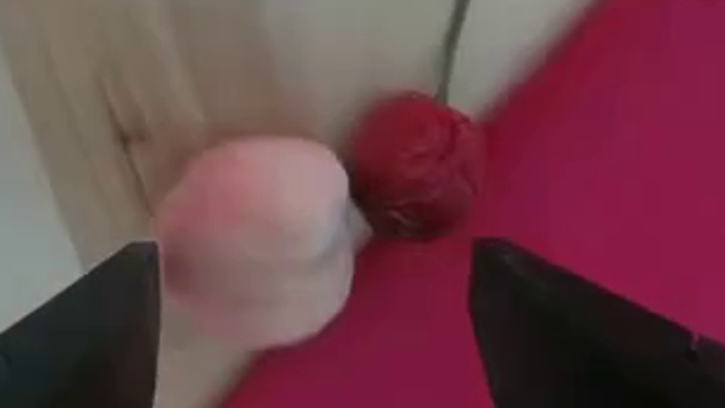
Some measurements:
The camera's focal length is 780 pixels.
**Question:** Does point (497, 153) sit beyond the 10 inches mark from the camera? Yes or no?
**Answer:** No

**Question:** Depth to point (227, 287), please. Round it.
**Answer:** 4 inches

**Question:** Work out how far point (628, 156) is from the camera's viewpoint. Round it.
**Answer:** 6 inches

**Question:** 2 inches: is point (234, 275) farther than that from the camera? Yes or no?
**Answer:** Yes

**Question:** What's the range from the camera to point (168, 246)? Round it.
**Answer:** 4 inches

